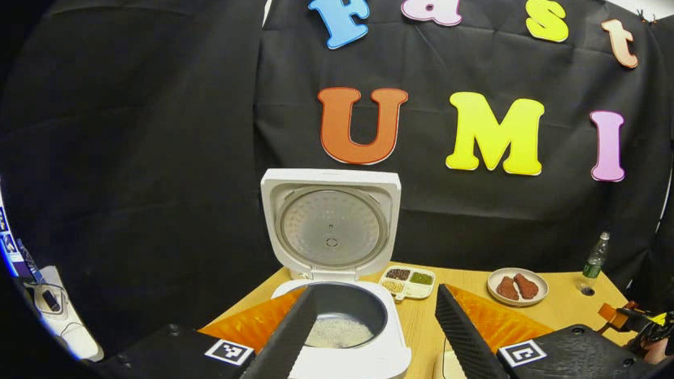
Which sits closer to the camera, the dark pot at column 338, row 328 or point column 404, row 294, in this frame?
the dark pot at column 338, row 328

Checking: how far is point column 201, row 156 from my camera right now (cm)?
73.1cm

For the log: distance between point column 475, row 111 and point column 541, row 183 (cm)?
34.4cm

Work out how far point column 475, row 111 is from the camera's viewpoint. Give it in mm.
669mm

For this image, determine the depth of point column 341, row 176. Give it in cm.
37.9cm

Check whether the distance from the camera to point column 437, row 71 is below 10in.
no

